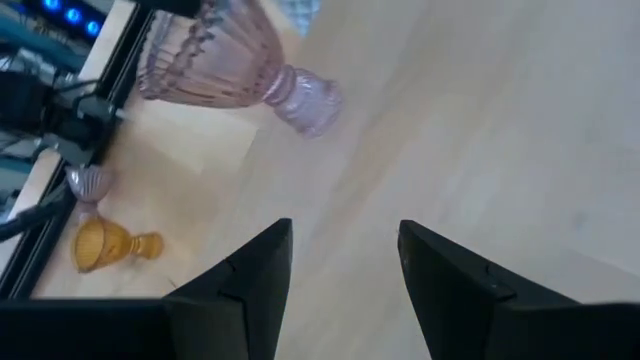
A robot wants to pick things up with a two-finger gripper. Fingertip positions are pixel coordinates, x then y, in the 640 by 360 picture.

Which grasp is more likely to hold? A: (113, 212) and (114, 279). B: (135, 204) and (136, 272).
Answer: A

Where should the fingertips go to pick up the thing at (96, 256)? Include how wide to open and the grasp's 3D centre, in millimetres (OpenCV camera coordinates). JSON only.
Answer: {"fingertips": [[105, 281], [116, 209]], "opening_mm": 89, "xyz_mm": [-262, 84, 407]}

